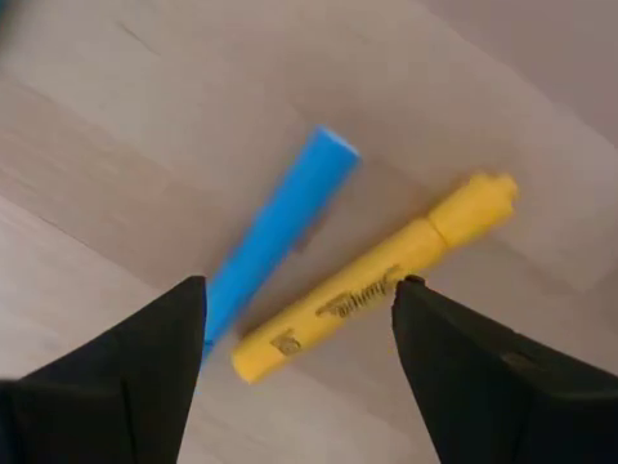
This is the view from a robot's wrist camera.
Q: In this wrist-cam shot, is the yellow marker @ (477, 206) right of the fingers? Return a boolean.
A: true
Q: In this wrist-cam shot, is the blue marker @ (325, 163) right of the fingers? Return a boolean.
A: true
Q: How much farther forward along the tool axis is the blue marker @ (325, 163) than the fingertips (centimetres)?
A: 3.9 cm
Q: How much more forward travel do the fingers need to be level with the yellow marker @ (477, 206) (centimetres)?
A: 3.2 cm
